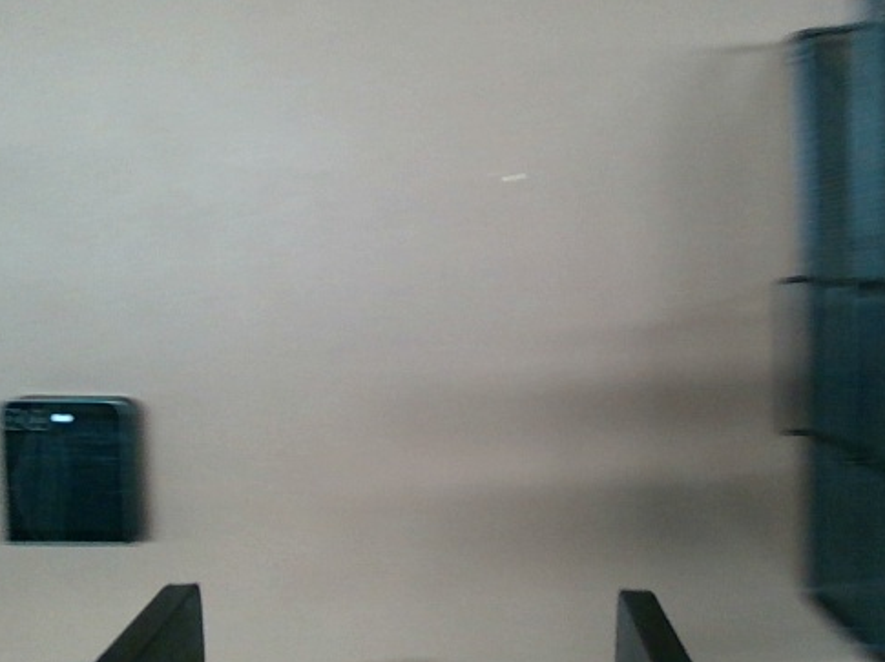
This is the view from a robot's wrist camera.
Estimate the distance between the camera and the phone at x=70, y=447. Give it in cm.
39.4 cm.

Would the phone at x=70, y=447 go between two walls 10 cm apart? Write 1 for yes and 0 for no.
1

